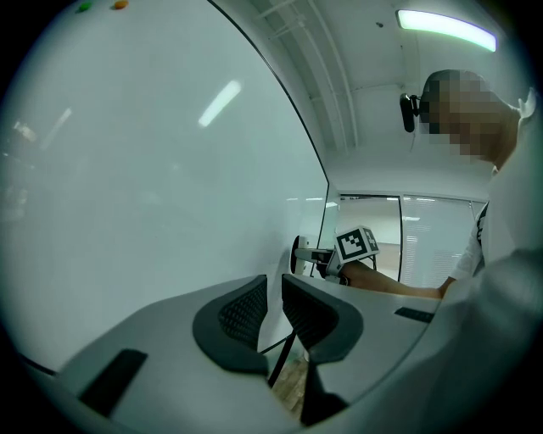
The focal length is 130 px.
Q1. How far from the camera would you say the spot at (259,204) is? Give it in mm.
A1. About 292 millimetres.

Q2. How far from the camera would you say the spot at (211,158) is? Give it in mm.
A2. About 195 millimetres.

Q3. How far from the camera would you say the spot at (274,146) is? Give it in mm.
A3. About 325 millimetres.

